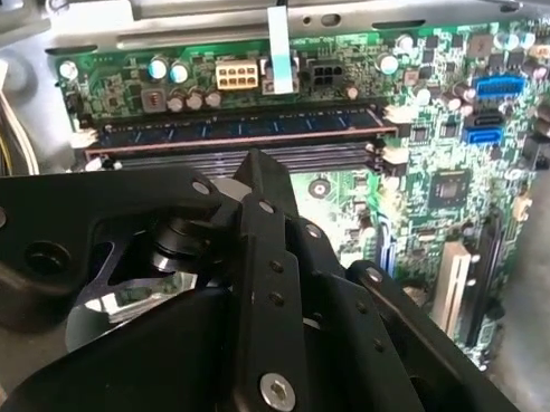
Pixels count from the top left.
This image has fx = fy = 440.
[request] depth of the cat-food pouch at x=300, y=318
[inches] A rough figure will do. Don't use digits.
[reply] no cat-food pouch in view
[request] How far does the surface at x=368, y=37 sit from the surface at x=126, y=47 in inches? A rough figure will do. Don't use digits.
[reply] four inches
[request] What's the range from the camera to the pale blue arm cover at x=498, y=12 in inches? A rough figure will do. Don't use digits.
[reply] not in frame
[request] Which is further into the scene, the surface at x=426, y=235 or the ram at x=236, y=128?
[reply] the surface at x=426, y=235
